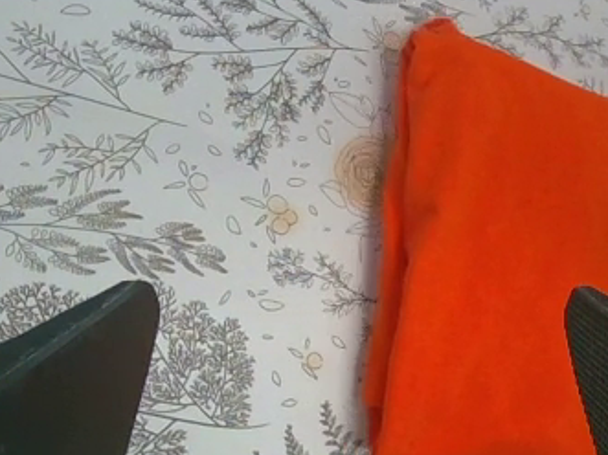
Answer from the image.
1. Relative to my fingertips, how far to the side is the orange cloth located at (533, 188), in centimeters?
8.7 cm right to line up with the orange cloth located at (533, 188).
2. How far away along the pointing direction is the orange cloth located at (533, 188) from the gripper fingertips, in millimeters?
163 mm or so.
